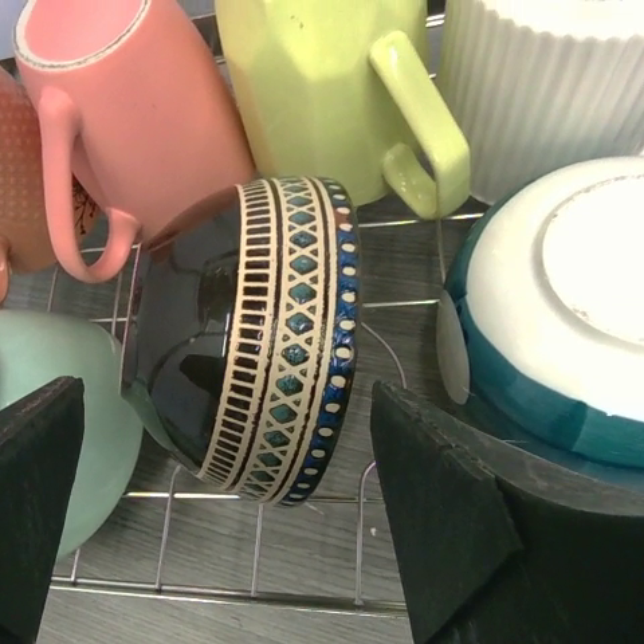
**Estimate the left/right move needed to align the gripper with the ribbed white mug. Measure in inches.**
Right by 4.0 inches.

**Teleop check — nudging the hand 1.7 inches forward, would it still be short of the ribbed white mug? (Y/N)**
Y.

